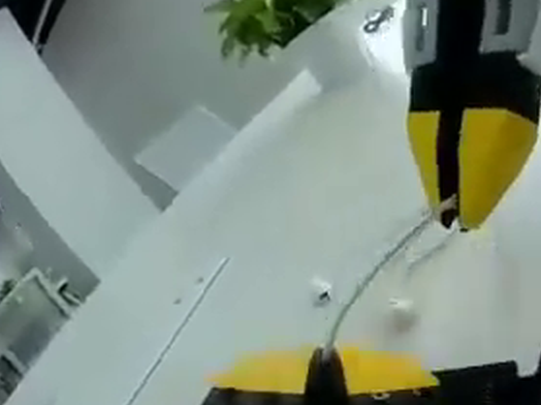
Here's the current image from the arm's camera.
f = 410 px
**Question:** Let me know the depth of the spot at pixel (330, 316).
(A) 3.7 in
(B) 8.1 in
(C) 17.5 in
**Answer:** (B)

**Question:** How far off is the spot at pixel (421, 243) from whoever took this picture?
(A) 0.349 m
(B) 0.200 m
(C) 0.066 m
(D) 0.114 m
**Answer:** (B)

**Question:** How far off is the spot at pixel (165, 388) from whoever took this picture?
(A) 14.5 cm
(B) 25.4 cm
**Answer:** (B)

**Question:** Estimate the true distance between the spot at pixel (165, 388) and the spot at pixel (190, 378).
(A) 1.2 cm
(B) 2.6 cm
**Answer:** (B)

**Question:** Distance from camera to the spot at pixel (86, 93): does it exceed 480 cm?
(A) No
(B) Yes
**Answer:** (A)

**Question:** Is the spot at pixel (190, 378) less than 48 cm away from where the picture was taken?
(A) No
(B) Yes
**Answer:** (B)

